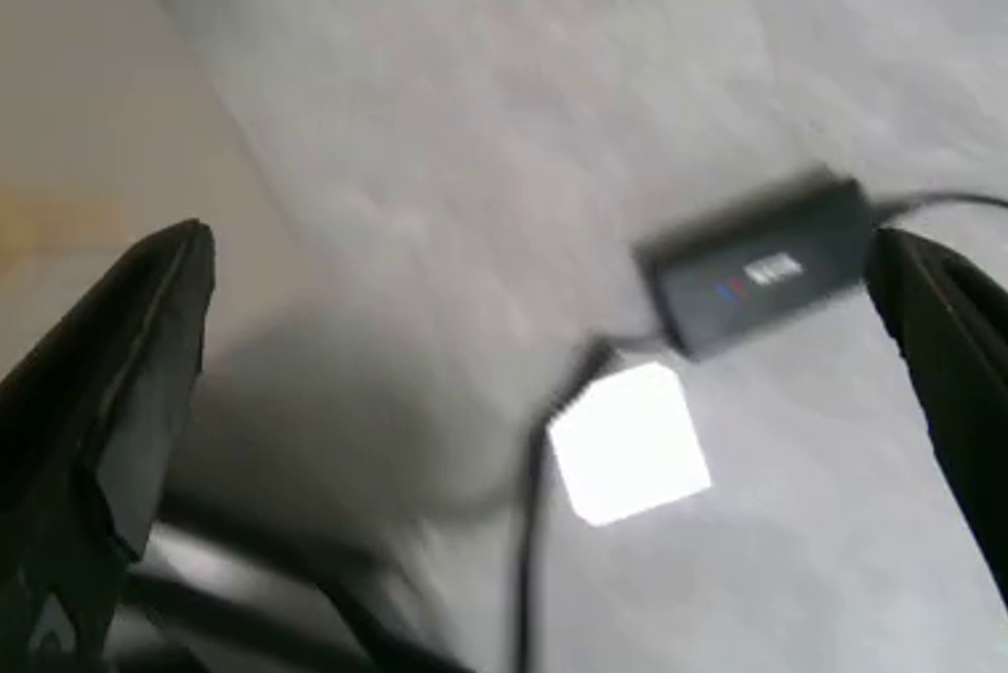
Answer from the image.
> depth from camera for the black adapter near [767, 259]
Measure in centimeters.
I'd estimate 73.3 centimeters.
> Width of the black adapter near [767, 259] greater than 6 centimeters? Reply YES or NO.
YES
